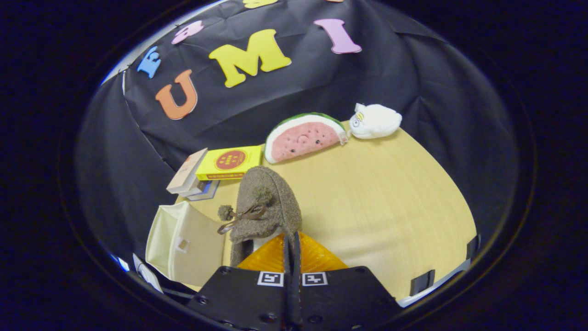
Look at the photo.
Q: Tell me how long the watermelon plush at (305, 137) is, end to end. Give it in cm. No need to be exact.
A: 28 cm
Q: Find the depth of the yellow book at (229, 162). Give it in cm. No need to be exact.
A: 55 cm
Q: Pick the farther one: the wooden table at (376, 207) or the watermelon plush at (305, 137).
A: the watermelon plush
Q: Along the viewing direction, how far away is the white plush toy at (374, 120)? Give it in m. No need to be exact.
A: 0.45 m
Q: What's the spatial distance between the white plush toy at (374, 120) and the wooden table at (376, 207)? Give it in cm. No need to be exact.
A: 34 cm
